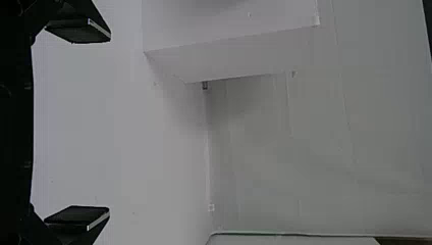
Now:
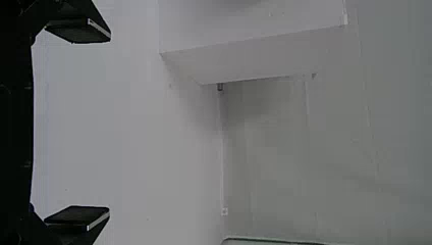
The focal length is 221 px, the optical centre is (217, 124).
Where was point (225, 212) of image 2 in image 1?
[212, 208]
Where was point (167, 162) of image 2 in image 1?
[154, 159]
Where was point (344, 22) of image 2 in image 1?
[317, 23]
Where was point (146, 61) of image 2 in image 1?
[130, 60]
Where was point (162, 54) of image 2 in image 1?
[146, 53]
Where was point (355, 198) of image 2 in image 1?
[335, 189]
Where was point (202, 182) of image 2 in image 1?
[188, 179]
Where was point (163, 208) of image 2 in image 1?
[151, 203]
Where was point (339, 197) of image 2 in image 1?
[321, 189]
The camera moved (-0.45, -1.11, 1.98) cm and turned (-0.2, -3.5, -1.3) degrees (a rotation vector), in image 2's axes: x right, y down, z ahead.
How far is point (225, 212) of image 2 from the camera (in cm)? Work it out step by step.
In image 1: (212, 208)
Lens distortion: small
Without the rotation = (212, 208) rotated by (0.2, 3.5, 1.3) degrees = (224, 207)
Disparity in y = 207 - 212 = -5 px, too small to triangulate
Depth by eye: about 96.9 cm
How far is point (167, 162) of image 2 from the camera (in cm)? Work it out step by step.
In image 1: (154, 159)
Lens distortion: small
Without the rotation = (154, 159) rotated by (0.2, 3.5, 1.3) degrees = (168, 156)
Disparity in y = 156 - 162 = -6 px, too small to triangulate
Depth by eye: about 51.0 cm
